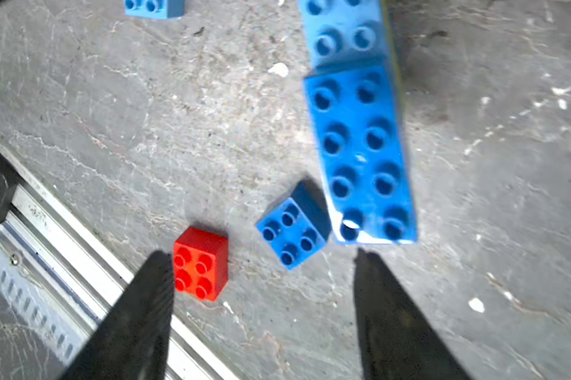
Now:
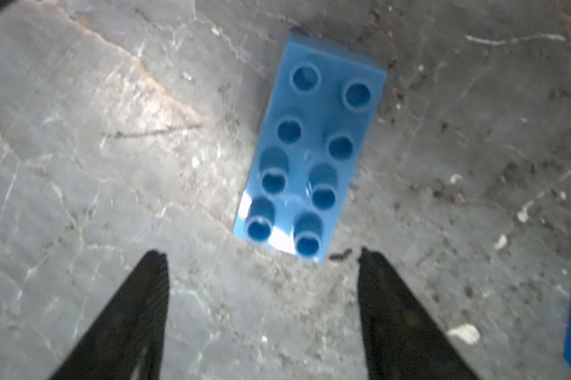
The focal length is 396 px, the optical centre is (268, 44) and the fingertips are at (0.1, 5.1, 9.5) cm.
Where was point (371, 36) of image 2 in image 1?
out of view
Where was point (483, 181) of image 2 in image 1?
out of view
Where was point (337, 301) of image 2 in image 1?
[204, 63]
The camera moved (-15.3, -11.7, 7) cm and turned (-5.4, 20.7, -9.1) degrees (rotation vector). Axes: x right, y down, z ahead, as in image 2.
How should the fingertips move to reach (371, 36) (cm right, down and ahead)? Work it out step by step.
In image 1: out of view, so can't triangulate
Estimated depth ≈ 13.3 cm
Right of the camera = (x - centre x) * depth / focal length = (371 - 268) * 13.3 / 396 = 3.5 cm
Down from the camera = (y - centre y) * depth / focal length = (36 - 44) * 13.3 / 396 = -0.3 cm
From the fingertips = (right, down, depth) - fingertips = (3.5, -0.3, 13.3) - (0.1, 5.1, 9.5) = (3.4, -5.4, 3.8) cm
Between the fingers? no
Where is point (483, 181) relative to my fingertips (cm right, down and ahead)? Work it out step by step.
In image 1: out of view, so can't triangulate
Estimated depth ≈ 14.0 cm
Right of the camera ≈ 7.6 cm
Down from the camera ≈ 4.6 cm
From the fingertips = (right, down, depth) - fingertips = (7.6, 4.6, 14.0) - (0.1, 5.1, 9.5) = (7.5, -0.5, 4.5) cm
Between the fingers? no
